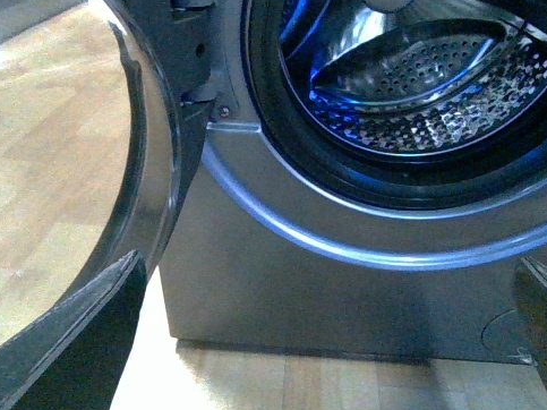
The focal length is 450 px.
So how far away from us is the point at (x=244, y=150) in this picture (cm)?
47.5 centimetres.
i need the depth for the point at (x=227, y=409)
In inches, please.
24.1 inches.
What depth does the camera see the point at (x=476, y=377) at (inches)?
25.9 inches.
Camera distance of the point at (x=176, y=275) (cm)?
59.3 centimetres.
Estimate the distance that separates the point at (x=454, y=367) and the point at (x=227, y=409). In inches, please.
13.3 inches.
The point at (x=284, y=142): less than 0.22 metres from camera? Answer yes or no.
No.
